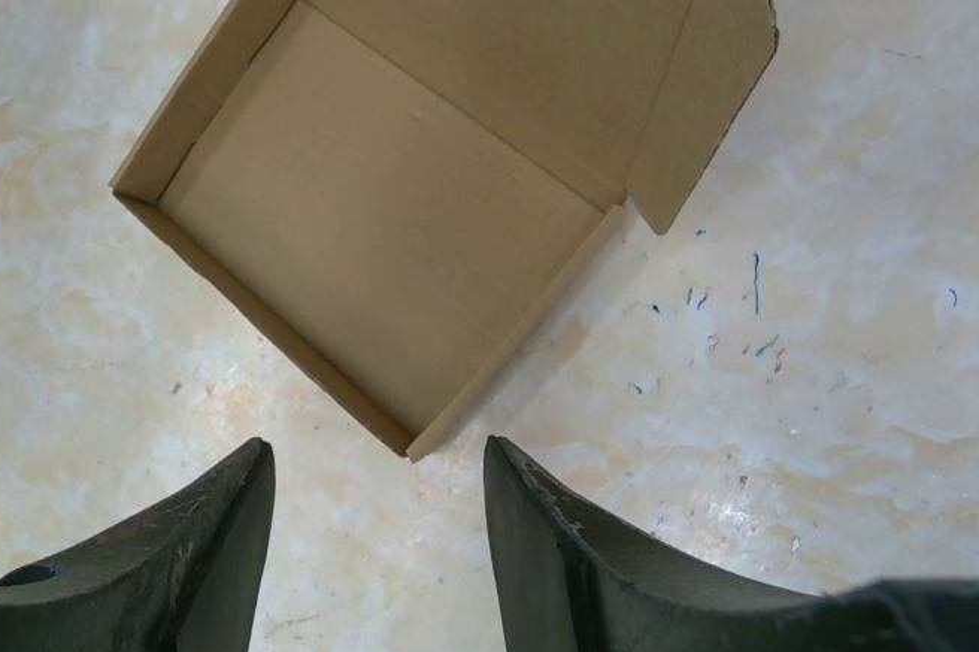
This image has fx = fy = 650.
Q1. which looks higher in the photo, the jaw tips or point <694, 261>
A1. Point <694, 261>.

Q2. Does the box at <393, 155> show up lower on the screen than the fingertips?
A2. No.

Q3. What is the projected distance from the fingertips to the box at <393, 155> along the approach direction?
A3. 0.188 meters.

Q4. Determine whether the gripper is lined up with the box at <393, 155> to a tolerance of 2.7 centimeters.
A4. No.

